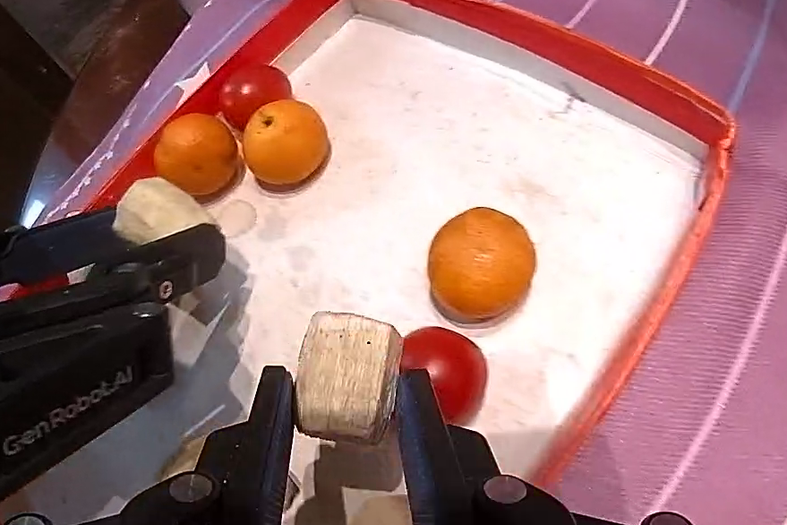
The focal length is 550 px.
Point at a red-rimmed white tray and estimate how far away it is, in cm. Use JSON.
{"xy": [449, 105], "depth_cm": 22.2}
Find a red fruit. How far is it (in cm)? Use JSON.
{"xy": [449, 356], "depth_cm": 14.6}
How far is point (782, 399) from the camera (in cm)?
12.7
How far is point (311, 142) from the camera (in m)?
0.212
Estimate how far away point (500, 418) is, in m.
0.158
